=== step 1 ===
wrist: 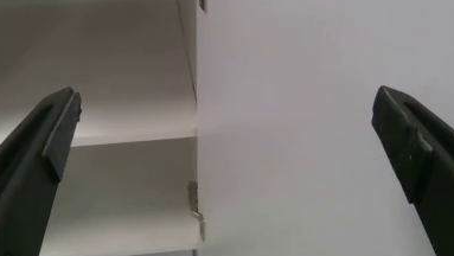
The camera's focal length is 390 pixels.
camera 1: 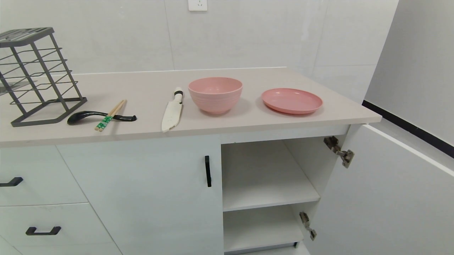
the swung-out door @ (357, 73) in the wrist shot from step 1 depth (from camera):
0.19 metres
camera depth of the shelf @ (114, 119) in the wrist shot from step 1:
0.56 metres
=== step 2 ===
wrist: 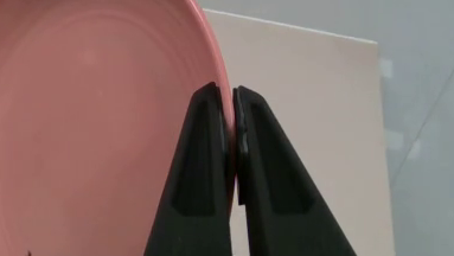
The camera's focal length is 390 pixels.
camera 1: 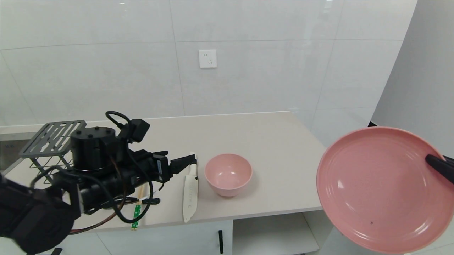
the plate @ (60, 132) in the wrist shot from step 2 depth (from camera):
0.17 metres
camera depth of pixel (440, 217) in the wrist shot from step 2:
1.14 metres
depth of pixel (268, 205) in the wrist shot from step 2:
0.08 metres
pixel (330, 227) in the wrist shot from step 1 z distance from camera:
0.24 metres
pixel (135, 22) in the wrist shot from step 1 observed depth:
0.77 metres
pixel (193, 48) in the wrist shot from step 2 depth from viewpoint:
0.14 metres
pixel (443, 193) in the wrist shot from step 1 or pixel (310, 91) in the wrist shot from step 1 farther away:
pixel (310, 91) in the wrist shot from step 1
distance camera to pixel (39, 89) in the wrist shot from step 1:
0.61 metres
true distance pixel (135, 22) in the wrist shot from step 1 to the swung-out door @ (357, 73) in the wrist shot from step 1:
0.66 metres
